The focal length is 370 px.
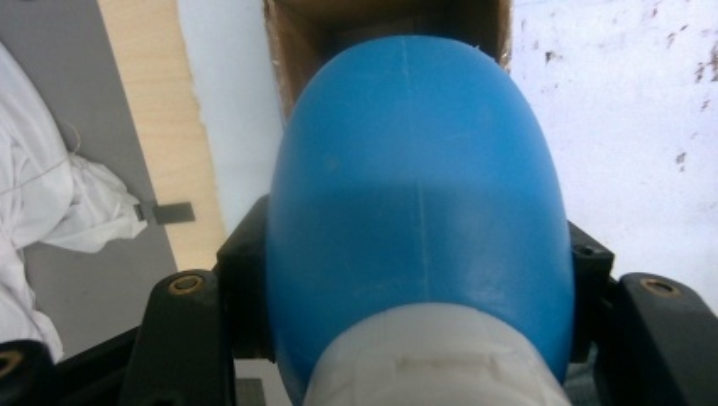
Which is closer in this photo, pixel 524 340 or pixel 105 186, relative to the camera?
pixel 524 340

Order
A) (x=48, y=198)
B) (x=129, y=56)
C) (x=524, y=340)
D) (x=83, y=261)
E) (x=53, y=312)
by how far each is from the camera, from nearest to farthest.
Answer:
(x=524, y=340) → (x=129, y=56) → (x=48, y=198) → (x=83, y=261) → (x=53, y=312)

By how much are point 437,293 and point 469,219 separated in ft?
0.047

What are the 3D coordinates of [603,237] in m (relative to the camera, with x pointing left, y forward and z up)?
(-0.224, 0.334, -0.031)

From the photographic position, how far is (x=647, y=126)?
0.302 meters

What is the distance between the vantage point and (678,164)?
0.309 meters

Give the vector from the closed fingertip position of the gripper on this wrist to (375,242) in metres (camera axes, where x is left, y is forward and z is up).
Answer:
(0.007, -0.048, 0.000)

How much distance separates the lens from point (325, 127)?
0.074m

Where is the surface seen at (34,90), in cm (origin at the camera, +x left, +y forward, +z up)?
(90.1, 101.3, 31.4)

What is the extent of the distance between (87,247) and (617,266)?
53.78 inches

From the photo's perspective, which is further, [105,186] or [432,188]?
[105,186]

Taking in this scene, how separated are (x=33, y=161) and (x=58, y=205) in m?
0.136

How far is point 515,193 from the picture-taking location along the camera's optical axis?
6.9cm

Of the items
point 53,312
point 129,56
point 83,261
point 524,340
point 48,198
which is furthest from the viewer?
point 53,312

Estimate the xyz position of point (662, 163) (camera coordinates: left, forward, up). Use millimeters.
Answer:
(-258, 310, 34)

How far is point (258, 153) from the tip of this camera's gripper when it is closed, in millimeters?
260

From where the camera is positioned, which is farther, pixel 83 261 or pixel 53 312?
pixel 53 312

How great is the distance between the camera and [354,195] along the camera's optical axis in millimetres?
68

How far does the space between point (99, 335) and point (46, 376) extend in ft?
5.260

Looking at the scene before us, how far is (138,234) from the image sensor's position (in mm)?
1149

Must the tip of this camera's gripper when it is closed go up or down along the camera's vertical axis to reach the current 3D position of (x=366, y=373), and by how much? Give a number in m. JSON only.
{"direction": "down", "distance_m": 0.016}

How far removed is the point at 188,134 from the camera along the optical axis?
0.357 meters

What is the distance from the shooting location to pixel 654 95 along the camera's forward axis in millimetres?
295

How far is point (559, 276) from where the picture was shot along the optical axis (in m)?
0.070

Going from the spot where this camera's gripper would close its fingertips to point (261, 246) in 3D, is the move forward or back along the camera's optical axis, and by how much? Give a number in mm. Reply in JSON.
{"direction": "back", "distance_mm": 34}

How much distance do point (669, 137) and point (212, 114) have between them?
1.303 feet
